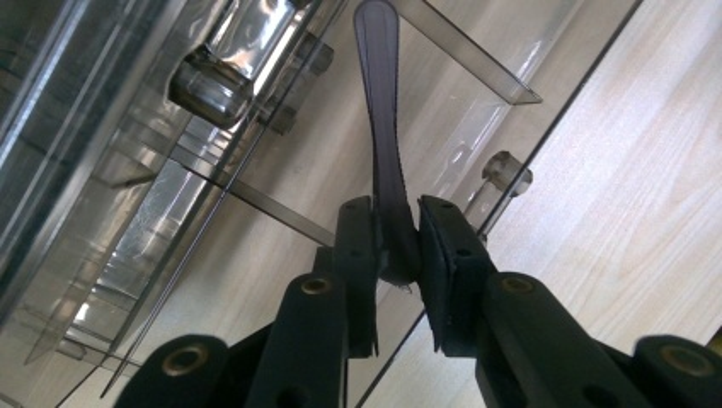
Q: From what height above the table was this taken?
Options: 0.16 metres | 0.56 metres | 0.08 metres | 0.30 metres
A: 0.16 metres
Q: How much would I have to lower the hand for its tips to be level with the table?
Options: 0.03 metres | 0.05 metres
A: 0.05 metres
